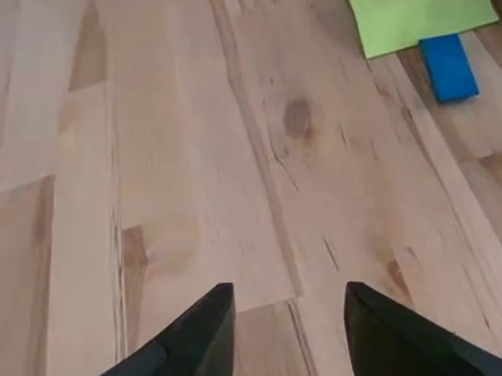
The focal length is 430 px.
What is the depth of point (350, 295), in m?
0.100
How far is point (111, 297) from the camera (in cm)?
21.8
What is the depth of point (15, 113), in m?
0.305
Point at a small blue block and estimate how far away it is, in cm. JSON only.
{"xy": [444, 54], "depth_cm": 22.9}
